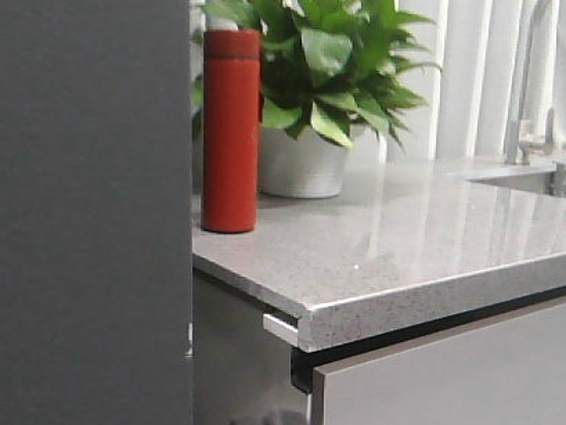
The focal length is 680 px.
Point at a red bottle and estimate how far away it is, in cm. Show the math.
Location: (231, 51)
Edges: (230, 231), (232, 31)
Size in the image = sqrt((232 - 230)^2 + (231 - 31)^2) = 200 px
True size ≈ 23.4 cm
Distance = focal length * true size / size in the image = 680 * 23.4 / 200 = 79.6 cm
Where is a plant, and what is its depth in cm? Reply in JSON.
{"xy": [334, 58], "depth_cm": 93.2}
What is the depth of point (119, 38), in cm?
41.4
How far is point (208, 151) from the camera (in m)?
0.815
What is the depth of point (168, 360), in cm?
48.7
